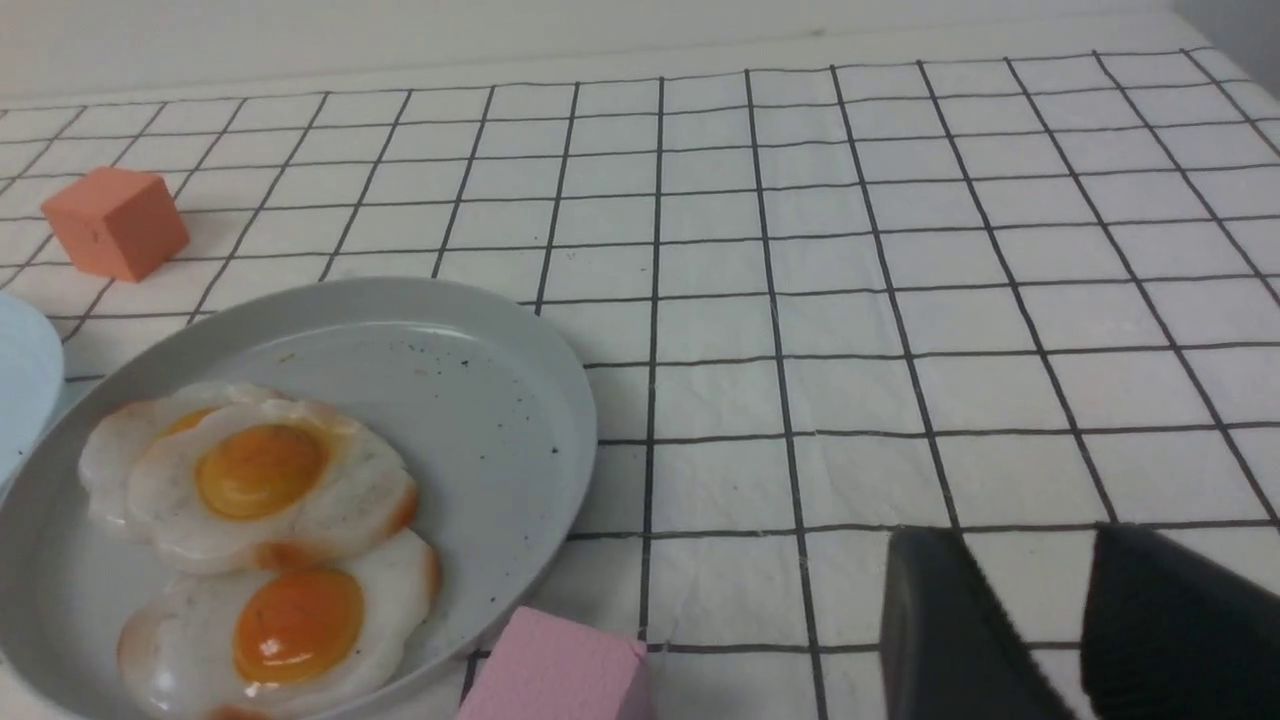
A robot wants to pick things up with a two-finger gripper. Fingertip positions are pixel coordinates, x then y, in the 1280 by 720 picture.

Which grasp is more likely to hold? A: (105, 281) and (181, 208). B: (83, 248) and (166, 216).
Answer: A

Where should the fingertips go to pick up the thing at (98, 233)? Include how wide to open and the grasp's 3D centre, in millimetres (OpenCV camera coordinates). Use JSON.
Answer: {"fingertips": [[49, 293], [184, 192]], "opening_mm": 82, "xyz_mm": [-242, -62, 411]}

